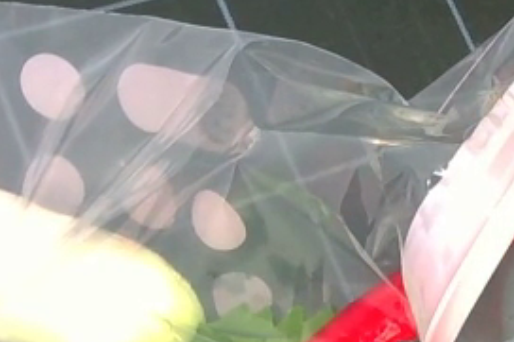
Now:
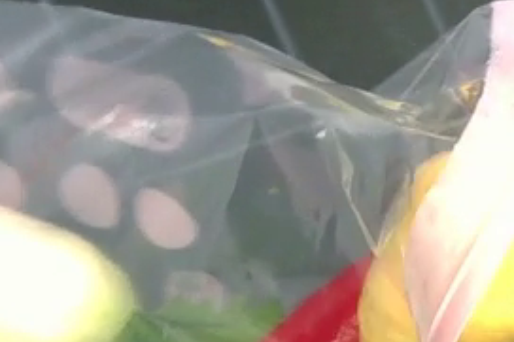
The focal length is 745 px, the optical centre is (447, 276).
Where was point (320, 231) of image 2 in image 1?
hidden
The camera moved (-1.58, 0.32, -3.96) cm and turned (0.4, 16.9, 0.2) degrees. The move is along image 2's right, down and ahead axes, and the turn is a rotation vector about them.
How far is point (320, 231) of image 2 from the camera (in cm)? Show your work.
In image 1: hidden, so can't triangulate
Depth by eye ≈ 33.0 cm
